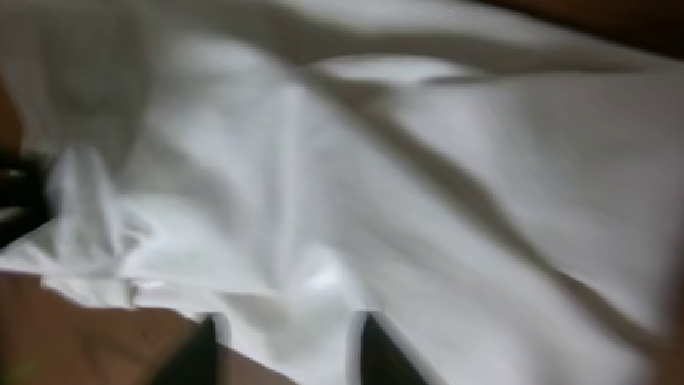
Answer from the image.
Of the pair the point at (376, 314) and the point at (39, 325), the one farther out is the point at (39, 325).
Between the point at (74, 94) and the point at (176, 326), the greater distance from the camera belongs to the point at (176, 326).
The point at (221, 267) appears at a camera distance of 21.9 centimeters.
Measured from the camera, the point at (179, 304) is 25.8 centimeters away.
